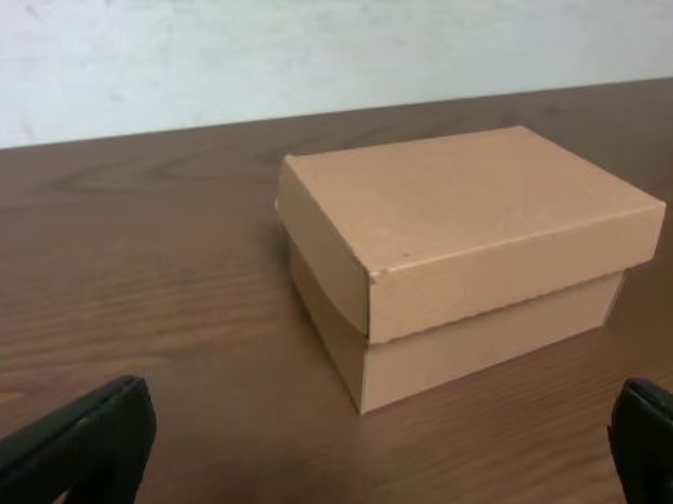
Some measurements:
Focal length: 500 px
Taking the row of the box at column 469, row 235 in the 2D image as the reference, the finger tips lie below it.
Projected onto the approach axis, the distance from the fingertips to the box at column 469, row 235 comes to 15.6 cm.
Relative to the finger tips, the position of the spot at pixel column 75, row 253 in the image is higher.
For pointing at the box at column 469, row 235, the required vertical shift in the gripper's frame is down.
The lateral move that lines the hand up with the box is 4.7 cm right.
